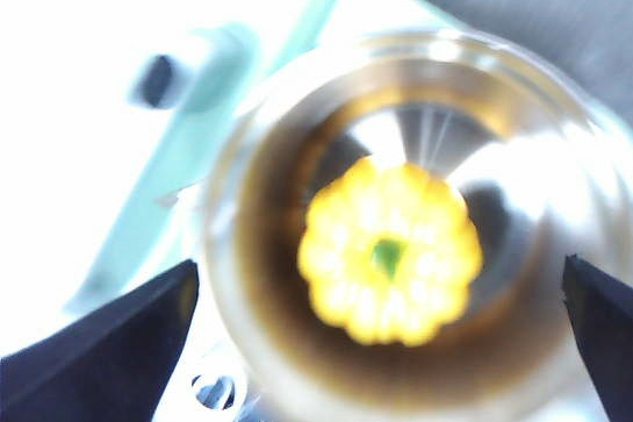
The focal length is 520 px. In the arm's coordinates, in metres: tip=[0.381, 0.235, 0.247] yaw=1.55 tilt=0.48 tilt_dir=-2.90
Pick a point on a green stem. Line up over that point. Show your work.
Green stem: at (389, 252)
Where the gripper would land: (412, 240)
Error right in the image ≈ -0.010 m
Error up in the image ≈ -0.005 m
Image right, in the arm's axes = (cos(yaw), sin(yaw)) = (cos(1.55), sin(1.55)) = (0.021, 1.000)
Image up, in the arm's axes = (-sin(yaw), cos(yaw)) = (-1.000, 0.021)
Move = error right · image right + error up · image up = -0.010 · (0.021, 1.000) + (-0.005) · (-1.000, 0.021) = (0.005, -0.010) m
New position = tip + move = (0.381, 0.235) + (0.005, -0.010) = (0.386, 0.225) m
Length of the move = √(0.005² + (-0.010)²) = 0.011 m
Already lined up (within 0.02 m)? 0.011 < 0.02, so yes
